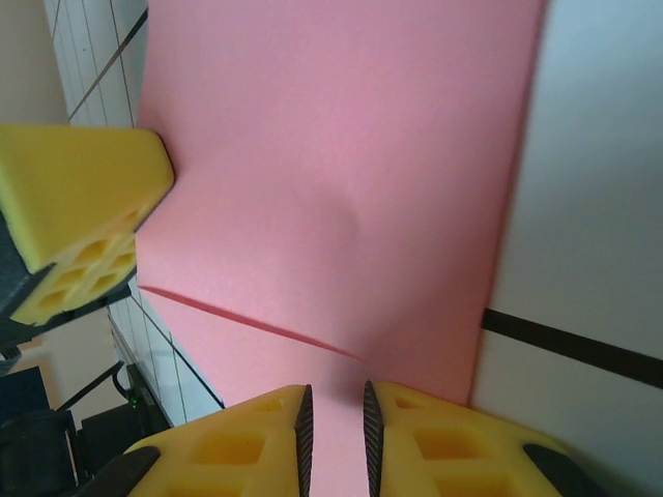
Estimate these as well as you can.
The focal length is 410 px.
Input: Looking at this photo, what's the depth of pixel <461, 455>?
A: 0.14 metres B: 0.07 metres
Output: B
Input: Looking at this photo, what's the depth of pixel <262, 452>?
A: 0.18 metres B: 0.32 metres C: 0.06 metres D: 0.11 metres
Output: C
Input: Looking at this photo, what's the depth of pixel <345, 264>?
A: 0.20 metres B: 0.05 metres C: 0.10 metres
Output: C
